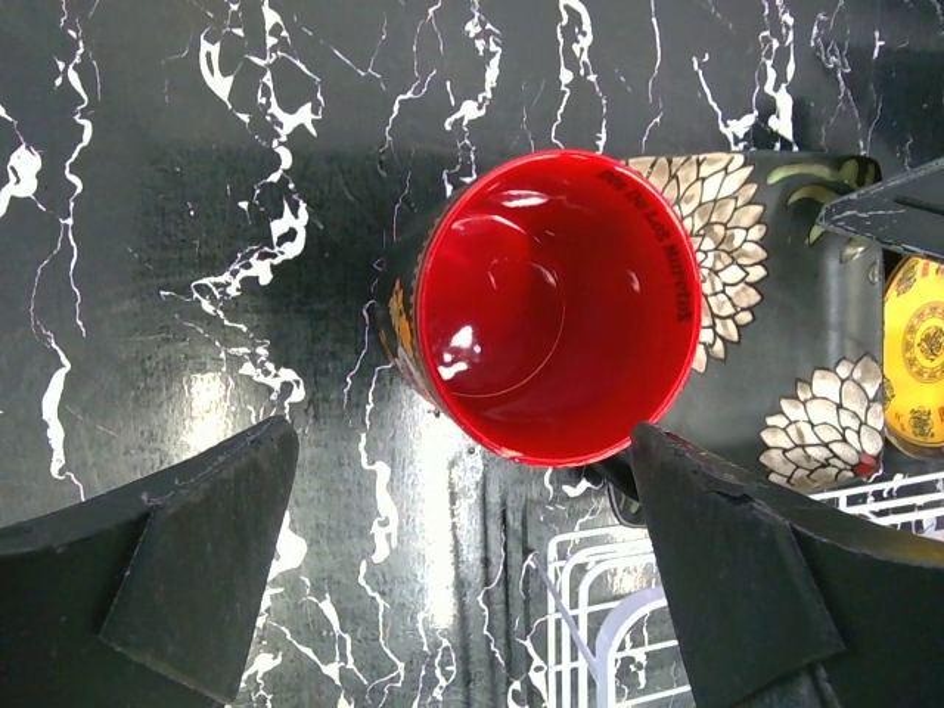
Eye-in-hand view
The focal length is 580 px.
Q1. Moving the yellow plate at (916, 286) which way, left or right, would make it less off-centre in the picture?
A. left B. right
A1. A.

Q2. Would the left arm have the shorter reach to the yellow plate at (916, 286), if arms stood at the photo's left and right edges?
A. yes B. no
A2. B.

